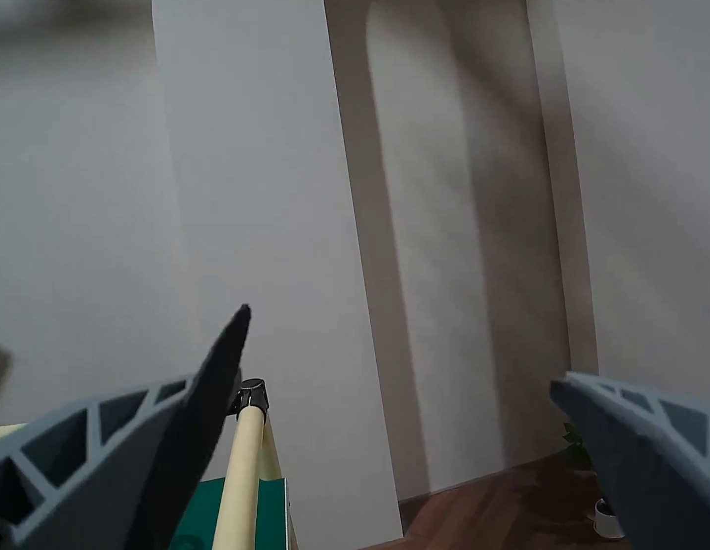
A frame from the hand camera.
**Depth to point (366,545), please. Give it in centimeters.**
About 156.9 centimeters from the camera.

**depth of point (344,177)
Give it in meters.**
Roughly 1.430 meters.

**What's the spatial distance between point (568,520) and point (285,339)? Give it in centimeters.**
Best guess: 107.6 centimeters.

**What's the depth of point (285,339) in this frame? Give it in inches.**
The depth is 57.4 inches.

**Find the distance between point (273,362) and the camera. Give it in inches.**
It's about 57.6 inches away.

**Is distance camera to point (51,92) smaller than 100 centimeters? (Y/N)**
N

